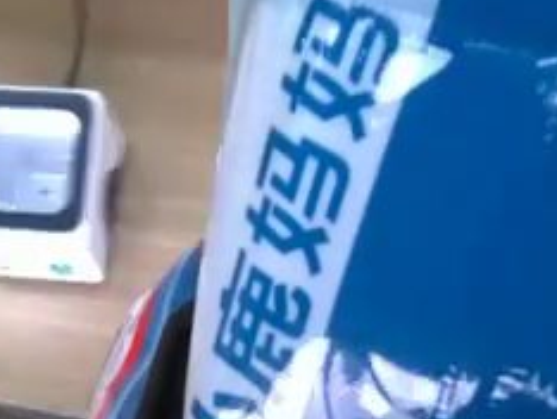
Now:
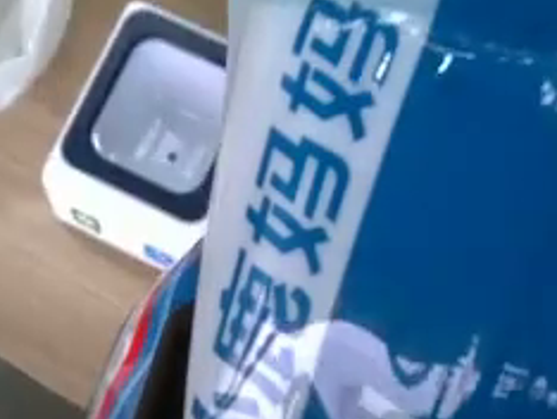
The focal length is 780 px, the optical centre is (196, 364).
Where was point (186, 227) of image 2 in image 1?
[71, 237]
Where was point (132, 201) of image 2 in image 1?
[22, 232]
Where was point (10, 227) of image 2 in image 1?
out of view
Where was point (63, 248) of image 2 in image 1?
out of view
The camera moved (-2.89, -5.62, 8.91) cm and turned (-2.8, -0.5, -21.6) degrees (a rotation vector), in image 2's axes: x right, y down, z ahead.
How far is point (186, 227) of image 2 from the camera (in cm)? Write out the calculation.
In image 1: (71, 237)
Lens distortion: small
Corrected for the turn = (71, 237) rotated by (2.8, 0.5, 21.6) degrees = (140, 162)
Disparity in y = 162 − 227 = -65 px
Pixels from centre = 162 − 364 = -202 px
Depth = (focal length × move down − pixels from centre × move ahead) ÷ disparity = (780 × (-5.62) − (-202) × 8.91) ÷ (-65) = (-4383.6 − (-1799.82)) ÷ (-65) = -2583.78 ÷ (-65) = 39.8 cm
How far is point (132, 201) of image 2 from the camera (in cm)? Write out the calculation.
In image 1: (22, 232)
Lens distortion: small
Corrected for the turn = (22, 232) rotated by (2.8, 0.5, 21.6) degrees = (96, 139)
Disparity in y = 139 − 201 = -62 px
Pixels from centre = 139 − 364 = -225 px
Depth = (focal length × move down − pixels from centre × move ahead) ÷ disparity = (780 × (-5.62) − (-225) × 8.91) ÷ (-62) = (-4383.6 − (-2004.75)) ÷ (-62) = -2378.85 ÷ (-62) = 38.4 cm
